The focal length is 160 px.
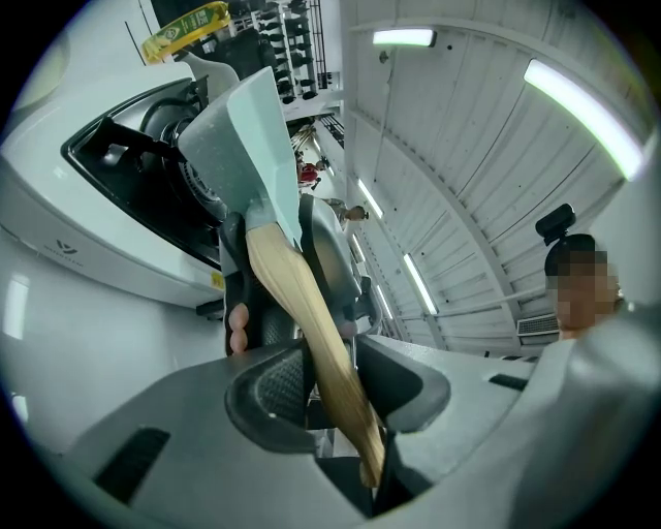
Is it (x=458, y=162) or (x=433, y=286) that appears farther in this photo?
(x=433, y=286)

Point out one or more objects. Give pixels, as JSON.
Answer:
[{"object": "smooth wooden handle", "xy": [293, 309]}]

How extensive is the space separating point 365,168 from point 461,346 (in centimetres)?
461.4

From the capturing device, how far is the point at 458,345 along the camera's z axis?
91.89 inches

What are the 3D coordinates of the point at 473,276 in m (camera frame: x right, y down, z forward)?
(1.976, 0.195, 1.751)

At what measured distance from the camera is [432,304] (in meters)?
2.407

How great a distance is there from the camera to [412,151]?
6.633 feet

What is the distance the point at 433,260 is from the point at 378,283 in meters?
2.670

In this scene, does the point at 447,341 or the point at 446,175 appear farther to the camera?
the point at 447,341

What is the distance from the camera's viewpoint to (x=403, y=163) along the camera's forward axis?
2.378m

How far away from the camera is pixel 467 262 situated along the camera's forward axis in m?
1.810

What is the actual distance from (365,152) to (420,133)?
75.99 inches

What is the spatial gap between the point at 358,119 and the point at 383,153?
38.16 inches

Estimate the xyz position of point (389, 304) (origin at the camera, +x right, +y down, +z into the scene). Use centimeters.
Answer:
(189.9, 139.1, 492.7)

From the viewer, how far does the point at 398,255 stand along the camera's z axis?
3.663 metres

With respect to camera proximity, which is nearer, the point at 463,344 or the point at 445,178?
the point at 445,178

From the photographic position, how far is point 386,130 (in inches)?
90.14

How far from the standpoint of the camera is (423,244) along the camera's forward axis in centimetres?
268.7
